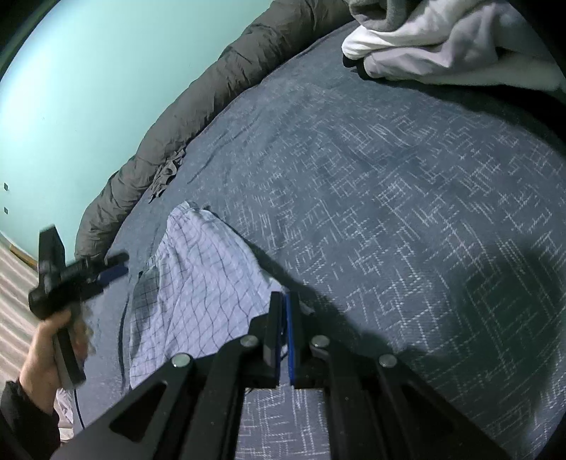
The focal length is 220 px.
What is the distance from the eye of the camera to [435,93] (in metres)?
0.133

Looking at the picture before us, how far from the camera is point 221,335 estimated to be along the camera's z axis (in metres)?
0.161

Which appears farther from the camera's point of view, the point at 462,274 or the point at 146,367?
the point at 146,367

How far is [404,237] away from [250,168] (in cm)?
21.9

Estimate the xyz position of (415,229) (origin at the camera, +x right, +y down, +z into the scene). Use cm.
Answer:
(7.5, -0.9, 11.0)

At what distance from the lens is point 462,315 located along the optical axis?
7.3cm

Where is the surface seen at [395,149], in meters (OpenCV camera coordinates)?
(0.087, -0.075, 0.143)

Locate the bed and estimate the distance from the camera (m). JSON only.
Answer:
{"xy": [407, 212], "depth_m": 0.117}

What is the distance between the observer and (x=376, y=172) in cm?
14.6

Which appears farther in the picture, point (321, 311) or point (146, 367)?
point (146, 367)

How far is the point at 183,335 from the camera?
0.191 m

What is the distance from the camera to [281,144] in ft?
0.838

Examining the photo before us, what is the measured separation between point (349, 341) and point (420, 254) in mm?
61

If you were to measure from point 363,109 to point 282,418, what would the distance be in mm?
278

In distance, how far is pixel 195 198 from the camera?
349 millimetres

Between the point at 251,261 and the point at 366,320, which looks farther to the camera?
the point at 251,261

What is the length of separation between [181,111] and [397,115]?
74.7 centimetres

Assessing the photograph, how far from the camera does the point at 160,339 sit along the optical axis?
0.694 ft
